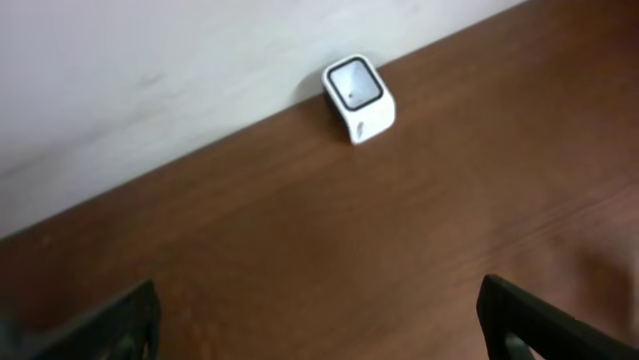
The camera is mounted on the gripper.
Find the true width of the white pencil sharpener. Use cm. 9.2 centimeters
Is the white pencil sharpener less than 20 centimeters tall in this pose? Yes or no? yes
